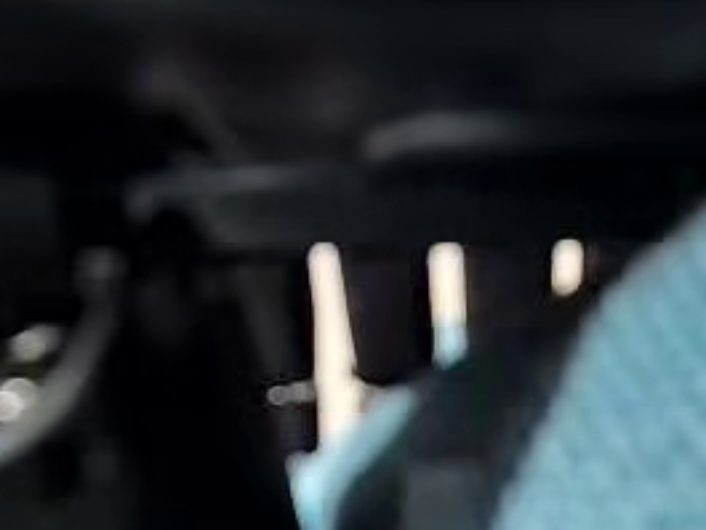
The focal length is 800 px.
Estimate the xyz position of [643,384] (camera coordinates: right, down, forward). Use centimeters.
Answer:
(2.0, 0.8, 5.4)

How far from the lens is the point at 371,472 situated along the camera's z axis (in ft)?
0.256

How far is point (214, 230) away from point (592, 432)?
0.033 metres

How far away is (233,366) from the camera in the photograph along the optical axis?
0.071 m

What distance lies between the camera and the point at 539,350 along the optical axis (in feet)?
0.214

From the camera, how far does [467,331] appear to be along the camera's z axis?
0.354 ft

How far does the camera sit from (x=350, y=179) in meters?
0.063

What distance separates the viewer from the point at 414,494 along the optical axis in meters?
0.068

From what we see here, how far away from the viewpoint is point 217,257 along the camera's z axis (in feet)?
0.226

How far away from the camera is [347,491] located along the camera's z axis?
0.083 metres

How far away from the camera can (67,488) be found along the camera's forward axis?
0.195 ft

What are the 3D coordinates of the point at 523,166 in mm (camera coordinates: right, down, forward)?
(13, -7, 60)

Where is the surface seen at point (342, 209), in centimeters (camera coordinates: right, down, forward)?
(-0.1, -0.4, 6.5)

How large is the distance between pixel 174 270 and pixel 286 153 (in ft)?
0.045
